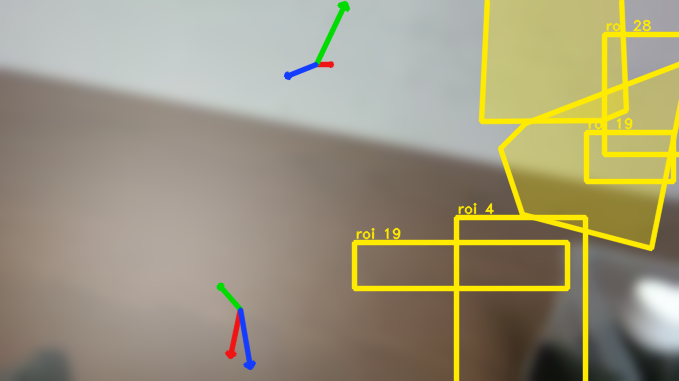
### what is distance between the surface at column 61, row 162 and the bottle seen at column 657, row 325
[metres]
0.469 m

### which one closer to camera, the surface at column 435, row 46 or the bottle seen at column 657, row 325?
The bottle seen at column 657, row 325

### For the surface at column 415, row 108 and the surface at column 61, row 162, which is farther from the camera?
The surface at column 415, row 108

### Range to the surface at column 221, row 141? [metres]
0.543 m

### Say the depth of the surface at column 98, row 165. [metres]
0.449 m

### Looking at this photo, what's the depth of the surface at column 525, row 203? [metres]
0.566 m

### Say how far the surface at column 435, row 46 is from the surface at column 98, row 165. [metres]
0.390 m

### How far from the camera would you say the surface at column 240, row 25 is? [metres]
0.564 m

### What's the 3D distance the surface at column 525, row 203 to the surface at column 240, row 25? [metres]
0.387 m

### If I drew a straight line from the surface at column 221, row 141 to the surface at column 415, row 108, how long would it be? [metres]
0.241 m

